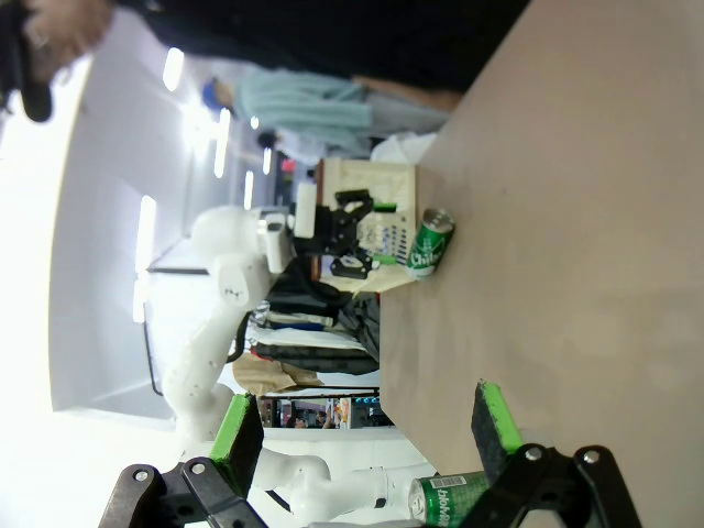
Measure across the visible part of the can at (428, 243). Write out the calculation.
Real span ≈ 5.5 cm
Endpoints: (414, 238), (445, 249)
Span in pixels = √((445 - 414)² + (249 - 238)²) = 33 px
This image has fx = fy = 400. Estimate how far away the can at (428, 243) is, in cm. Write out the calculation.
Depth = focal length · real span / span in pixels = 400 · 5.5 / 33 = 66.7 cm
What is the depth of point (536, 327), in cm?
37.9
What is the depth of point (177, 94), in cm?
342.9
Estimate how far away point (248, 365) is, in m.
2.081
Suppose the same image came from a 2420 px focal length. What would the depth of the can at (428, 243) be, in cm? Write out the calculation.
Depth = focal length · real span / span in pixels = 2420 · 5.5 / 33 = 403.3 cm
